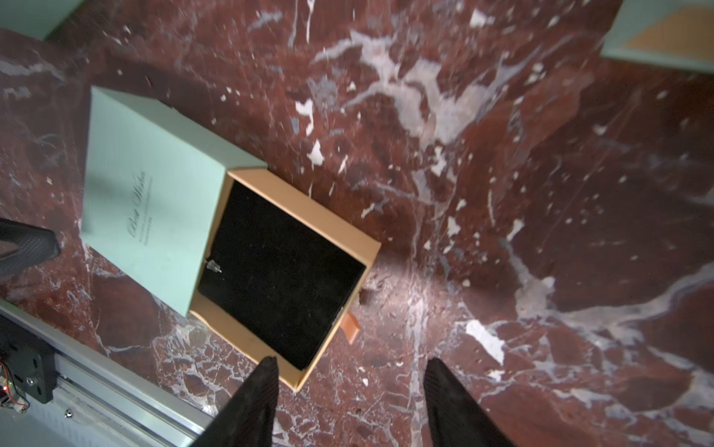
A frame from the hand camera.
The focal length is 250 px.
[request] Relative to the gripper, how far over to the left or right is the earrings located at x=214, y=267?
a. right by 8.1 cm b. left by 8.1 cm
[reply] b
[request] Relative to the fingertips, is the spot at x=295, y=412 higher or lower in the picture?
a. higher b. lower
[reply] b
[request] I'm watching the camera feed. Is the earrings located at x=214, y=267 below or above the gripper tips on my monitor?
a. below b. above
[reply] b
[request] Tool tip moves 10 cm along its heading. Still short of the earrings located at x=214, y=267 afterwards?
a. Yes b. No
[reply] b
